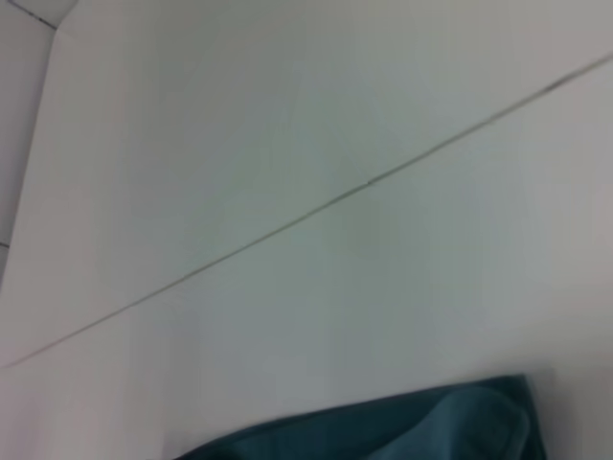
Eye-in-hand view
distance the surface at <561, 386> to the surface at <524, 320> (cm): 3.3
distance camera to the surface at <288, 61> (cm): 47.3
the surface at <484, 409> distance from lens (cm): 25.3
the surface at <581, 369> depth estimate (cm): 24.0
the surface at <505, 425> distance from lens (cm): 24.7
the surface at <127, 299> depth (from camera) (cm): 52.5
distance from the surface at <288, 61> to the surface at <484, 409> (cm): 32.2
